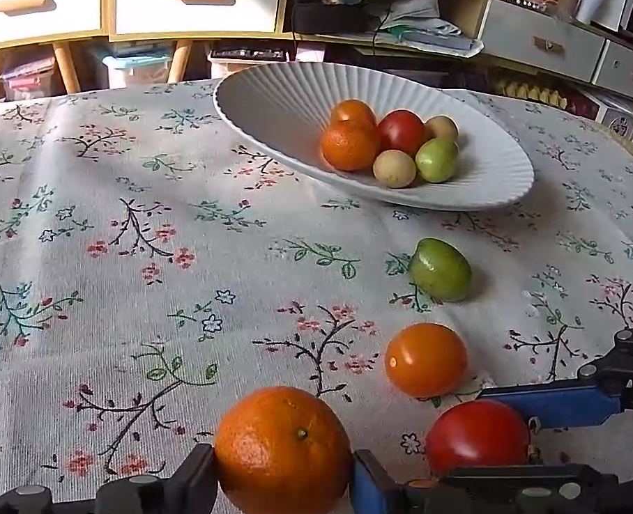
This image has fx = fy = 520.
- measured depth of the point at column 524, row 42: 1296 millimetres
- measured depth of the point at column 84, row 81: 1131 millimetres
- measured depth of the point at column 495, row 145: 355 millimetres
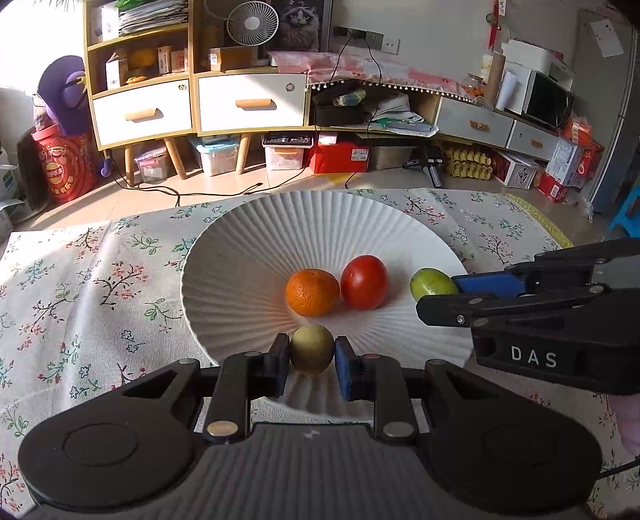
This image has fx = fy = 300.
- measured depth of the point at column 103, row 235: 274 millimetres
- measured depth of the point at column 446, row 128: 1042 millimetres
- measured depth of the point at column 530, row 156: 1204 millimetres
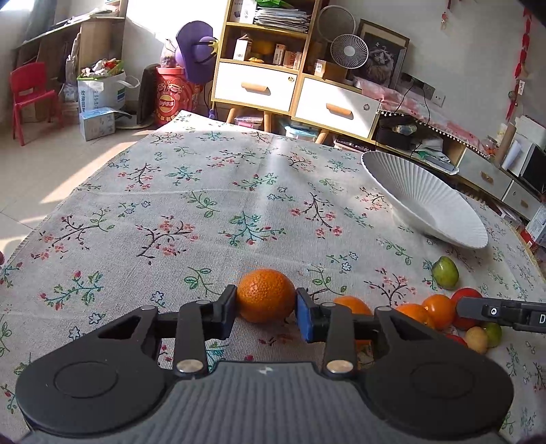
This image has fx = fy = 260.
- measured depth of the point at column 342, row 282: 195 millimetres
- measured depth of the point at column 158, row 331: 88 millimetres
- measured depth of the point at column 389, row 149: 1076 millimetres
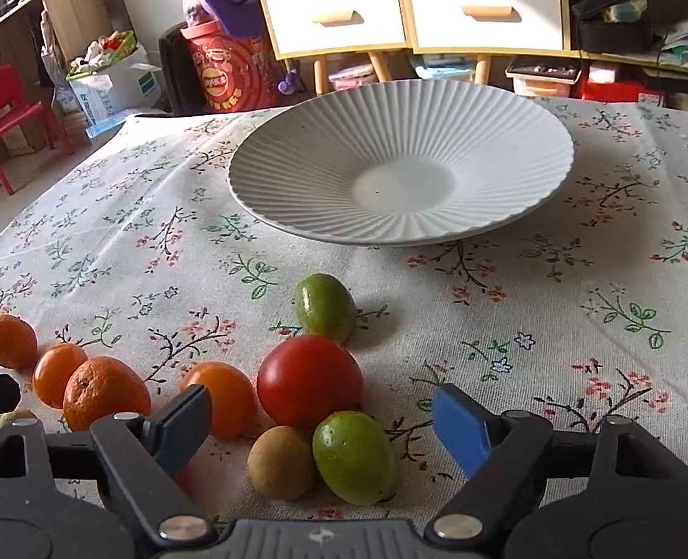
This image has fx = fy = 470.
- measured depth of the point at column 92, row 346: 244 millimetres
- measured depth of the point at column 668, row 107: 892 millimetres
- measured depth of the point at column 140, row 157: 450 millimetres
